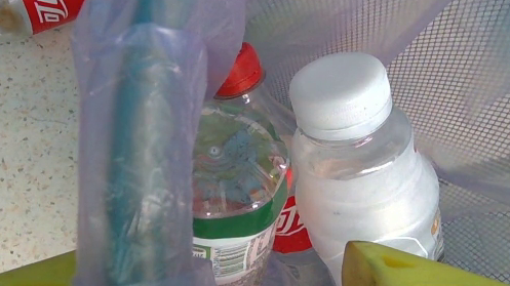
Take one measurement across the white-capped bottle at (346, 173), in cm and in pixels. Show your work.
Real span: about 5.6 cm
Edges: (296, 198), (412, 142)
Span in the image = sqrt((412 - 296)^2 + (198 - 142)^2) = 129 px
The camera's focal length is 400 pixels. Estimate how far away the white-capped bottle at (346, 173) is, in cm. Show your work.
Distance = focal length * real span / span in the image = 400 * 5.6 / 129 = 17.4 cm
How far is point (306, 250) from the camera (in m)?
0.225
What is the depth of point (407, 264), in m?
0.076
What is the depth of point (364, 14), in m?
0.195
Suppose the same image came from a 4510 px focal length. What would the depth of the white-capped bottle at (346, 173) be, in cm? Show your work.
Distance = focal length * real span / span in the image = 4510 * 5.6 / 129 = 195.8 cm
